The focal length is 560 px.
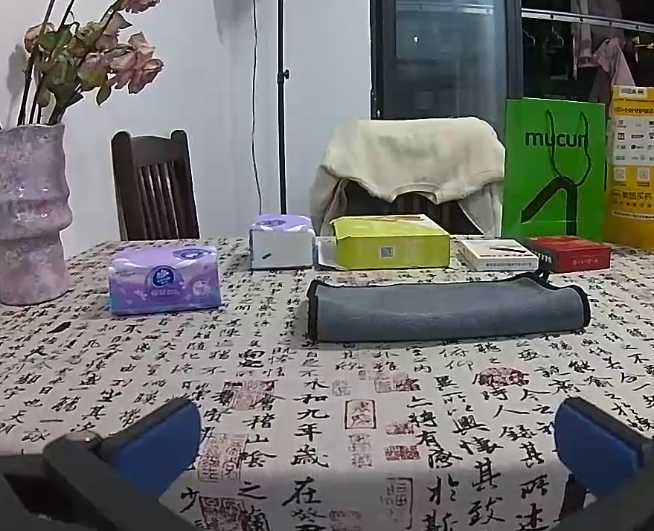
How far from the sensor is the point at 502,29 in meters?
2.330

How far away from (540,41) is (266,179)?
2134 mm

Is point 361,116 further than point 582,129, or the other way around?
point 361,116

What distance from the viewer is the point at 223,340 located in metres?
0.573

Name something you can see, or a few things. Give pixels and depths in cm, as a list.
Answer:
- yellow-green box (392, 241): 84.1 cm
- red box (569, 254): 79.3 cm
- green bag (554, 180): 93.4 cm
- calligraphy-print tablecloth (309, 440): 37.9 cm
- white tissue box (280, 241): 85.4 cm
- purple tissue pack (165, 280): 64.9 cm

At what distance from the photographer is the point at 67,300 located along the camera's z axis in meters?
0.726

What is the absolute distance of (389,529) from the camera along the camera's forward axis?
344 millimetres

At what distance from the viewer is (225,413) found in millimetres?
417

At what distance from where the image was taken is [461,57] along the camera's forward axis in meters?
2.405

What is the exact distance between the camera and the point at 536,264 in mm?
812

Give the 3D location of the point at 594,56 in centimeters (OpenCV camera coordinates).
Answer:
(168.3, -134.8, 308.3)

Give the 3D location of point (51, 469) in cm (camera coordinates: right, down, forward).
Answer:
(-4.8, 3.4, 8.2)

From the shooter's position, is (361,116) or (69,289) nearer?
(69,289)

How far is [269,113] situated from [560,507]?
2048 millimetres

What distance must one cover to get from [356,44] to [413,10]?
35.7 centimetres

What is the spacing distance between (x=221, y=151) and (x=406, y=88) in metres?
0.938

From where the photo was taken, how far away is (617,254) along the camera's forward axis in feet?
2.923

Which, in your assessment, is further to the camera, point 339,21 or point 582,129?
point 339,21
